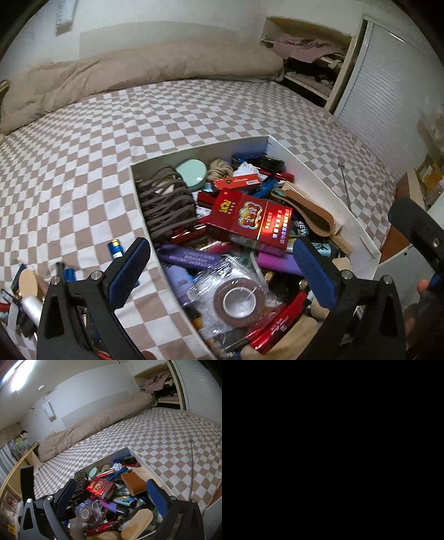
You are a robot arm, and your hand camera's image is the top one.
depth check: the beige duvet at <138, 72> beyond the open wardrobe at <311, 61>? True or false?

False

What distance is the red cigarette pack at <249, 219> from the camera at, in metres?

Somewhere near 0.177 m.

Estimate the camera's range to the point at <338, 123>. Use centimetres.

Somewhere near 77.4 cm.

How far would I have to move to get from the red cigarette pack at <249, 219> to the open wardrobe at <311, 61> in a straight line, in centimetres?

My estimate is 120.4 cm.

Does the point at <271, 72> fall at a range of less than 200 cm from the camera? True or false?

True

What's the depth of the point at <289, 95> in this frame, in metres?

About 0.913 m.

